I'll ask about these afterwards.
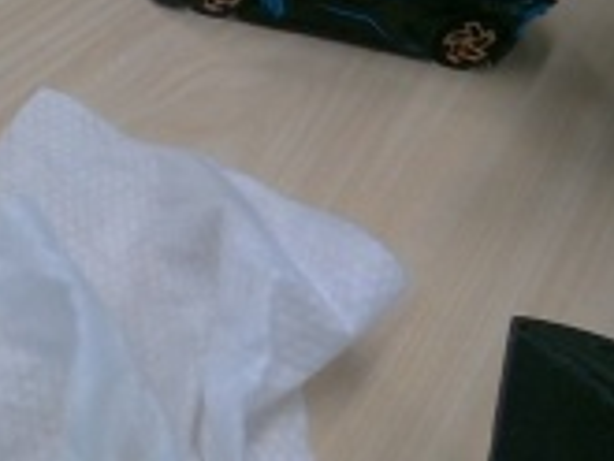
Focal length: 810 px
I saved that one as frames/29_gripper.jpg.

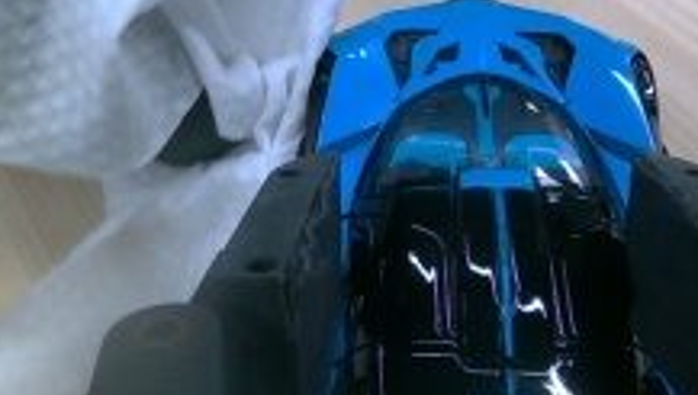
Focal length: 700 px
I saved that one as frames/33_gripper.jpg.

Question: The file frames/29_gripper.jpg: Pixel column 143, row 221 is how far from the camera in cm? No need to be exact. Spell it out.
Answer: twenty-two centimetres

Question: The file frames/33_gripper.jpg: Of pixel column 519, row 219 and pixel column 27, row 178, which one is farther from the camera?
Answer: pixel column 27, row 178

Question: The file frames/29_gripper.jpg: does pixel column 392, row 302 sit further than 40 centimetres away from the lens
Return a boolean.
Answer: false

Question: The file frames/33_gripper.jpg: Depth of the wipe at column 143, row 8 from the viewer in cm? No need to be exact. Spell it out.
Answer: eleven centimetres

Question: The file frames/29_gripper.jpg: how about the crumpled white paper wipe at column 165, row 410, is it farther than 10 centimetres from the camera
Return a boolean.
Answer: true

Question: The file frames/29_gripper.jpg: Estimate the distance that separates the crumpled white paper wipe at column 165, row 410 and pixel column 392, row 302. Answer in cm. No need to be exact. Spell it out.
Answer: eight centimetres

